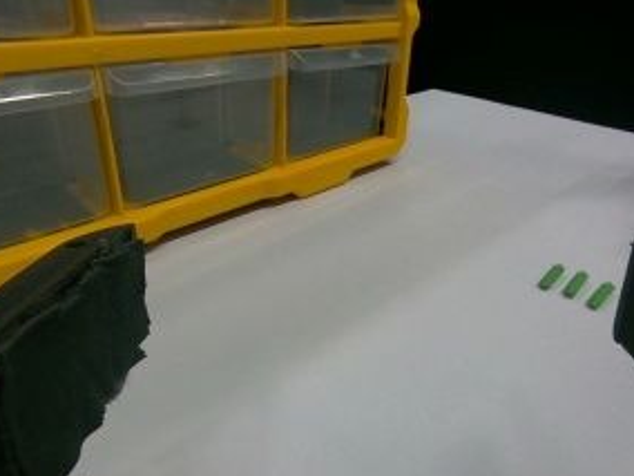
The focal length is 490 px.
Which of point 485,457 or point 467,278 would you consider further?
point 467,278

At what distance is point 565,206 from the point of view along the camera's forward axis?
1.210 ft

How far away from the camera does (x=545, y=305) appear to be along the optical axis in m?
0.258

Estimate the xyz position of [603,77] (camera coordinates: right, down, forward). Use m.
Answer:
(0.377, -0.211, 0.615)

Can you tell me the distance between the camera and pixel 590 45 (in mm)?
615

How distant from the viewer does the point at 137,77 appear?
0.248 m

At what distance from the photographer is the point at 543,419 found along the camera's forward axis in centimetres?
19.3

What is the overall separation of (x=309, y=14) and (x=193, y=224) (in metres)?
0.160

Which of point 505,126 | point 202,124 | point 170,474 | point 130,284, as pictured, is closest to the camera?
point 130,284

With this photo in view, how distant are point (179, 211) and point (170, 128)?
0.049 m

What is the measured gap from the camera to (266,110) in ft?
1.073

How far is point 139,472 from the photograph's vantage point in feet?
0.554

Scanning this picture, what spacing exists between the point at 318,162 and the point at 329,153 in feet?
0.063

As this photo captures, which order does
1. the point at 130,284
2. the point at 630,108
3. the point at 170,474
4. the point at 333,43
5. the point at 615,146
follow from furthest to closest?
the point at 630,108 > the point at 615,146 > the point at 333,43 > the point at 170,474 > the point at 130,284

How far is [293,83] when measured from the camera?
33.3 centimetres

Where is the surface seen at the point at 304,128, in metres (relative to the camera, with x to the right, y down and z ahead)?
(-0.009, -0.081, 0.359)

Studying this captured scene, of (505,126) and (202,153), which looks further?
(505,126)

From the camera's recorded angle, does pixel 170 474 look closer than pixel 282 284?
Yes

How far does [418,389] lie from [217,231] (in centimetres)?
17.0

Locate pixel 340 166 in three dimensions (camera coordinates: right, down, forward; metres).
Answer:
(0.019, -0.056, 0.381)

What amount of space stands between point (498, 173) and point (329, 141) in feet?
0.526

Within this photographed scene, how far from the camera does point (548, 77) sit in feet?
2.174

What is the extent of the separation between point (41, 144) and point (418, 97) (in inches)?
21.19
